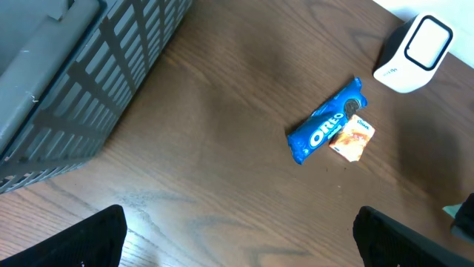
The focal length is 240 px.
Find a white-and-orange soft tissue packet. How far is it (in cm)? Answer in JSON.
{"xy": [349, 142], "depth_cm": 42.2}
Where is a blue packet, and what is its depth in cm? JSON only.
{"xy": [329, 117], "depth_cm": 41.4}
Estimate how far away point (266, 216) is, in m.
0.403
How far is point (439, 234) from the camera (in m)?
0.481
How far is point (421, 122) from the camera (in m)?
0.507
